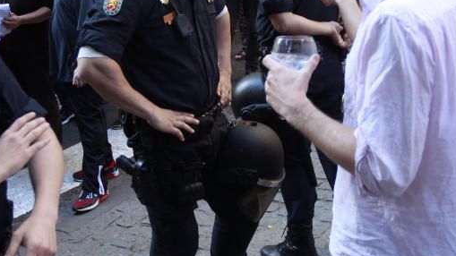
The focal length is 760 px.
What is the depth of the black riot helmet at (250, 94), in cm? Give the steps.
Edges: (244, 75), (252, 112)
Physical span ≈ 21.1 cm
Span in the image = √((252 − 244)² + (112 − 75)²) = 38 px
Distance from the camera = focal length × physical span ÷ span in the image = 760 × 21.1 ÷ 38 = 422.0 cm
